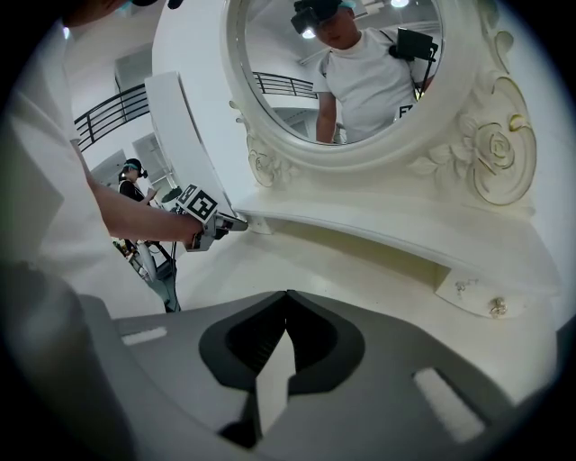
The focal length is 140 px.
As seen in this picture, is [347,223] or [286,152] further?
[286,152]

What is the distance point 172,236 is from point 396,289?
0.47 m

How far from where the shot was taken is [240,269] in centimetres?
32.4

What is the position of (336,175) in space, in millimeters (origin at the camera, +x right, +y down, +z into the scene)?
(100, -111, 266)

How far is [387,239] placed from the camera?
0.16m

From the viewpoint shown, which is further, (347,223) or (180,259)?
(180,259)

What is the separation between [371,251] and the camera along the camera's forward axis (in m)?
0.25

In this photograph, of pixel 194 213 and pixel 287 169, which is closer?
pixel 194 213

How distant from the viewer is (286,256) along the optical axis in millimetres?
316

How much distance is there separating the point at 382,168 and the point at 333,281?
21.4cm

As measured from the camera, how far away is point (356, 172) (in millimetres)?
230

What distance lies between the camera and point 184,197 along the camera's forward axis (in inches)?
10.72

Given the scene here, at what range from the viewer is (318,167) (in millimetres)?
277

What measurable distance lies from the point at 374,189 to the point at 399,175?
0.05 m

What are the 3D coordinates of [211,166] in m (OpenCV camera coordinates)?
(-0.593, -0.476, 0.910)

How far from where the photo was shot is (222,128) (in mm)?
548

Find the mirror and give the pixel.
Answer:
(351, 73)

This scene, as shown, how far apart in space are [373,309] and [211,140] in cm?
105.0
